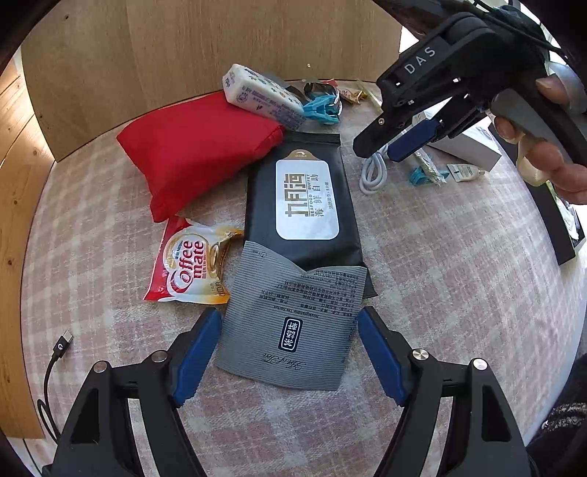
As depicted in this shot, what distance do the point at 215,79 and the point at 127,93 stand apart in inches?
4.46

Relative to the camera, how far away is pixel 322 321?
113mm

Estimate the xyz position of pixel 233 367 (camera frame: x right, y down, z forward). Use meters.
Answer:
(-0.031, 0.065, 0.109)

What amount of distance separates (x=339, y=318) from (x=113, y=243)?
0.553ft

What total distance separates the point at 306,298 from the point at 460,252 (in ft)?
0.47

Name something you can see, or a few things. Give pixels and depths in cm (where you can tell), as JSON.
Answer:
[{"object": "grey sachet", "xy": [294, 323], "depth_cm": 11.2}, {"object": "red pouch", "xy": [197, 146], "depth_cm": 12.4}, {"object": "Coffee mate sachet", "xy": [187, 268], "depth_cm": 13.0}, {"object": "black tray", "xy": [550, 220]}]

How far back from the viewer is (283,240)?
0.13 m

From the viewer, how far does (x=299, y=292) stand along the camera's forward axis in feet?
0.38

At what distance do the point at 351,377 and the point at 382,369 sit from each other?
0.143ft

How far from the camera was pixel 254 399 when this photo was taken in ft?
0.34

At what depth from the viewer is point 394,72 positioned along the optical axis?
0.259 feet

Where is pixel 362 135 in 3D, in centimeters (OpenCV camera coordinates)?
(5.2, -8.3, 14.3)

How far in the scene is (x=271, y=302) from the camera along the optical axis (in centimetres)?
11.4

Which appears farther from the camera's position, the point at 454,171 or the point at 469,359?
the point at 454,171

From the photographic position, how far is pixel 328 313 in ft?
0.38

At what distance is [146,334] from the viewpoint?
0.371 feet
